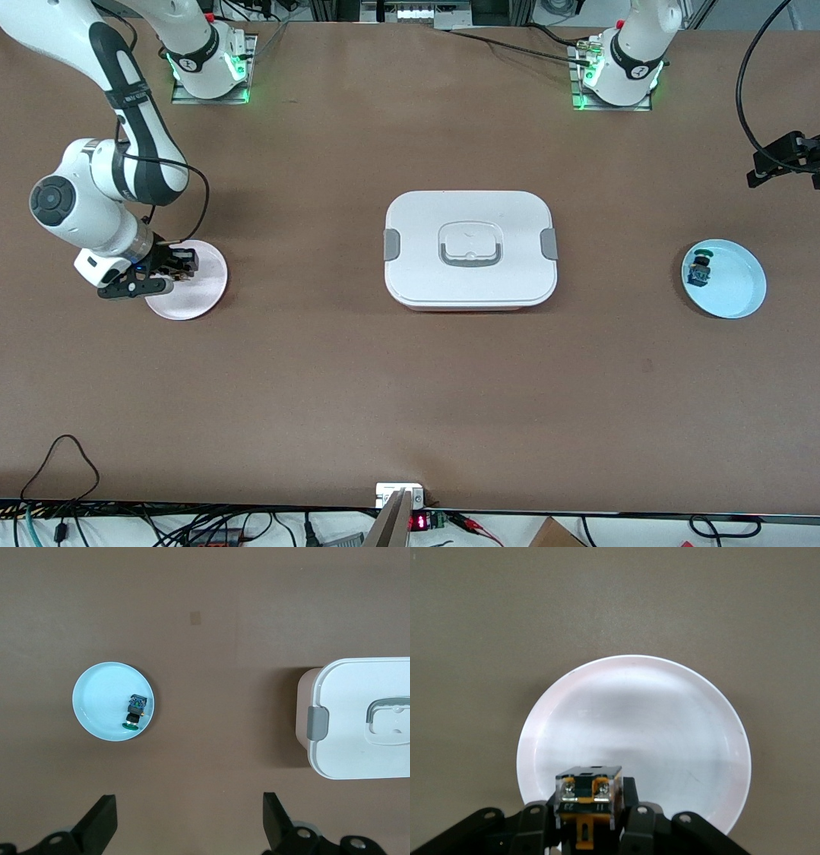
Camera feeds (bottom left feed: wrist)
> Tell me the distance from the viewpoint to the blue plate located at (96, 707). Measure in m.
0.588 metres.
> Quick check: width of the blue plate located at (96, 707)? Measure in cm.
19.1 centimetres.
